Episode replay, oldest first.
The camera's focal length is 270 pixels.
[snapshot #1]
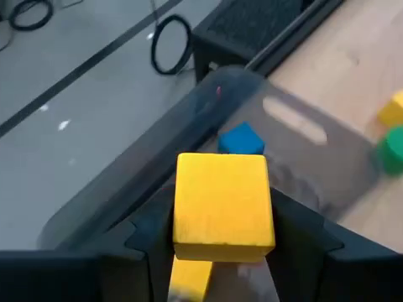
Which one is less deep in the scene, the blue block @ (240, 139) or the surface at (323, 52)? the blue block @ (240, 139)
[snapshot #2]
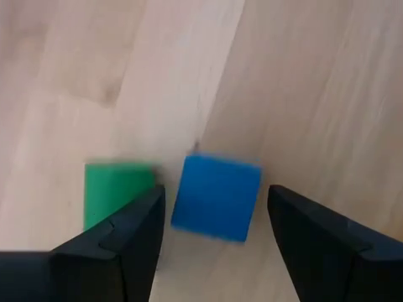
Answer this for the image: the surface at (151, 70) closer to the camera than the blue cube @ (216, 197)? no
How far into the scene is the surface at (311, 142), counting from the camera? 12.8 centimetres
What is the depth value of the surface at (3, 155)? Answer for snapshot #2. 14.0 centimetres
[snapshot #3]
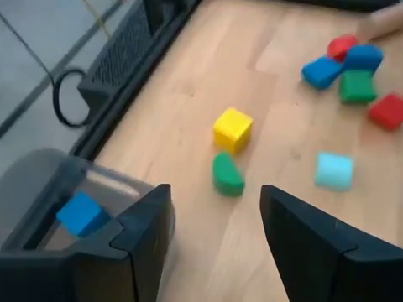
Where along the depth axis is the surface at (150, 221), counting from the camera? 7.4 centimetres
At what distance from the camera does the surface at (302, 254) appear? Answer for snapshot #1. 7.0 centimetres
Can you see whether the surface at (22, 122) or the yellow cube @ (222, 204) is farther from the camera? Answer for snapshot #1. the surface at (22, 122)
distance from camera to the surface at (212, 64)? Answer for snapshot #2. 13.0 centimetres
